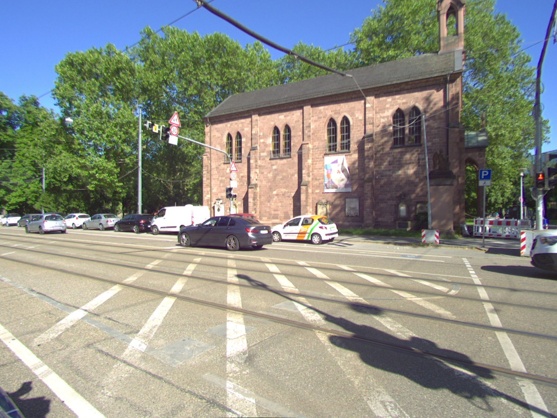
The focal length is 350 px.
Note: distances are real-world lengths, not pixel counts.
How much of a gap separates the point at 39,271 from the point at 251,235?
6.93m

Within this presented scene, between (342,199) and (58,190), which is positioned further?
(58,190)

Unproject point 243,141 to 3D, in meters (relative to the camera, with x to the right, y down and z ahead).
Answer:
(-2.90, -5.46, 28.68)

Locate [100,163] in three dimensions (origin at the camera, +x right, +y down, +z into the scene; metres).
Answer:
(-19.52, -4.83, 37.11)

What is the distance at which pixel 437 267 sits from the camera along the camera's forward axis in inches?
407

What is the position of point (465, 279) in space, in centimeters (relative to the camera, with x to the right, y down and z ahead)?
(430, 158, 825)

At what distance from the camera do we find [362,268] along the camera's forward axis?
9940 mm

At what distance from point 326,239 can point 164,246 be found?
797 centimetres

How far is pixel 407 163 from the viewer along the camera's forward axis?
2283 cm

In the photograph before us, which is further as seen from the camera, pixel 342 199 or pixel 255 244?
pixel 342 199

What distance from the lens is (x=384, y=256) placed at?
43.9 ft

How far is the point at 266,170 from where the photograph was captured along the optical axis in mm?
27653

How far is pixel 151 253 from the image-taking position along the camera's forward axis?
1362 cm

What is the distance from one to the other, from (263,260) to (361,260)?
337 cm

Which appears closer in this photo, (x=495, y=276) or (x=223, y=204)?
(x=495, y=276)

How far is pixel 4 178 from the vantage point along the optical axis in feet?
160

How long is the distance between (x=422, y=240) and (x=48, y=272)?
574 inches

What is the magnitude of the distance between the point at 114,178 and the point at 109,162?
4012 mm

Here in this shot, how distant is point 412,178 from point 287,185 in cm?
884

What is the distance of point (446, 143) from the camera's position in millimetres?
21813

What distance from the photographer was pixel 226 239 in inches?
549

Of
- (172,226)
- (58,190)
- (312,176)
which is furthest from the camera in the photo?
(58,190)

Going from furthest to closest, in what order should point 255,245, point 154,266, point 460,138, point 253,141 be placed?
point 253,141, point 460,138, point 255,245, point 154,266
